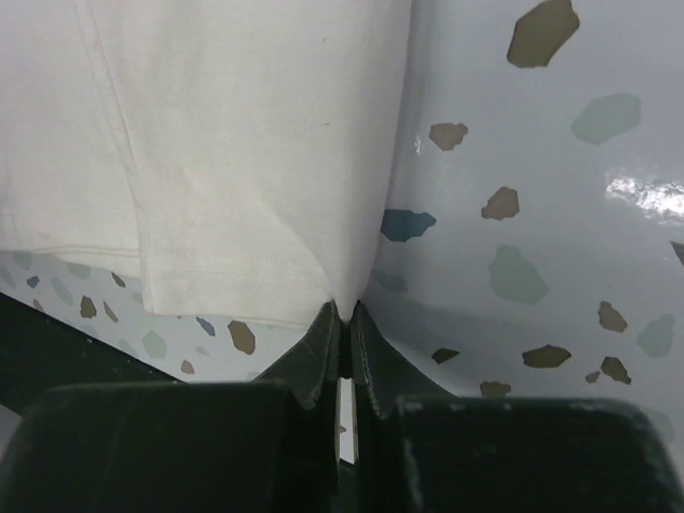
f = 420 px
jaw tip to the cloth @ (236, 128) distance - 7.3 cm
